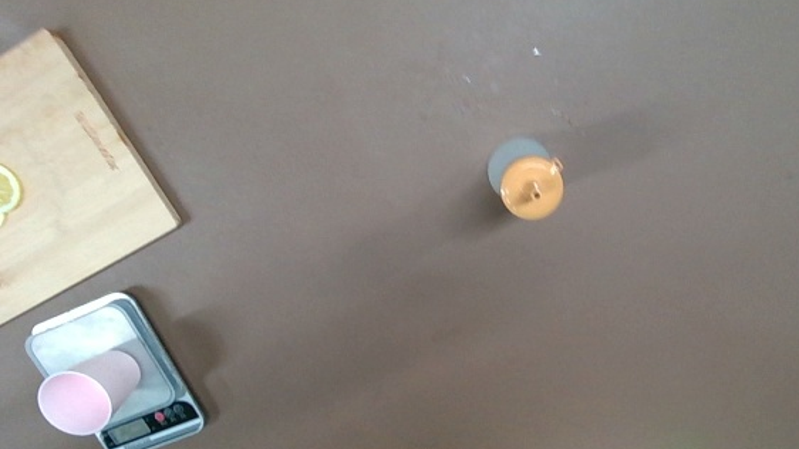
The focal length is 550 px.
Input: If you faced the camera, which of your ears, right or left, would be nearer to the pink cup?
Output: right
Input: Hit the pink cup sideways toward the farthest side edge of the frame. Which way is that, right or left?
Output: right
